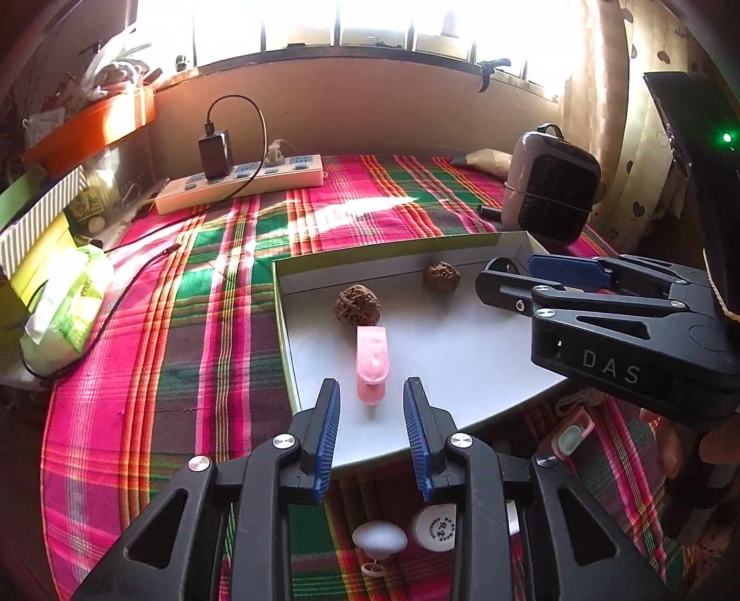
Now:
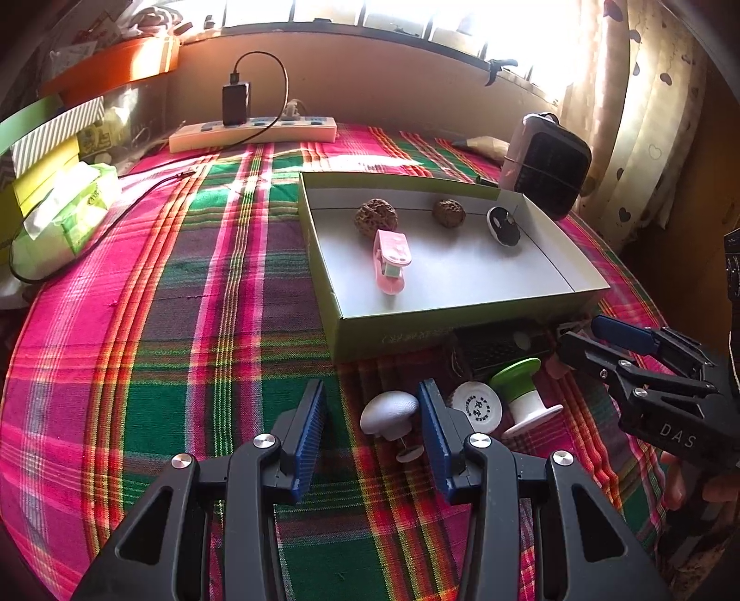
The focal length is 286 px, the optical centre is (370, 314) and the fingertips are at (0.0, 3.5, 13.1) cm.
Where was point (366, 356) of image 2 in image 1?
[346, 475]
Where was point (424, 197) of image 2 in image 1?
[414, 259]
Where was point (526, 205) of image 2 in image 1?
[529, 244]
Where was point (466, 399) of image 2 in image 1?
[431, 521]
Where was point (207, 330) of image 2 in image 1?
[206, 446]
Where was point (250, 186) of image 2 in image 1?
[234, 263]
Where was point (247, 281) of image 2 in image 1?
[234, 394]
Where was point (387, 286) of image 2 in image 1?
[366, 396]
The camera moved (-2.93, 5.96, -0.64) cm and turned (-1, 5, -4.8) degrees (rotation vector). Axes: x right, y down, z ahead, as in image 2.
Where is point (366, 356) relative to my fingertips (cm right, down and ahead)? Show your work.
In image 1: (346, 475)
Lens distortion: too large to triangulate
Estimated depth ~ 13.8 cm
Right of the camera = (x - centre x) * depth / focal length = (366 - 370) * 13.8 / 286 = -0.2 cm
Down from the camera = (y - centre y) * depth / focal length = (356 - 314) * 13.8 / 286 = 2.0 cm
From the fingertips = (right, down, depth) - fingertips = (-0.2, 2.0, 13.8) - (0.0, 3.5, 13.1) = (-0.2, -1.5, 0.7) cm
Would the fingertips close on that exact spot? maybe
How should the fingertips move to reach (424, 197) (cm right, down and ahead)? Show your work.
In image 1: (414, 259)
Lens distortion: too large to triangulate
Estimated depth ~ 24.1 cm
Right of the camera ~ 5.0 cm
Down from the camera ~ -10.7 cm
From the fingertips = (right, down, depth) - fingertips = (5.0, -10.7, 24.1) - (0.0, 3.5, 13.1) = (5.0, -14.2, 11.0) cm
Would the fingertips close on that exact spot? no
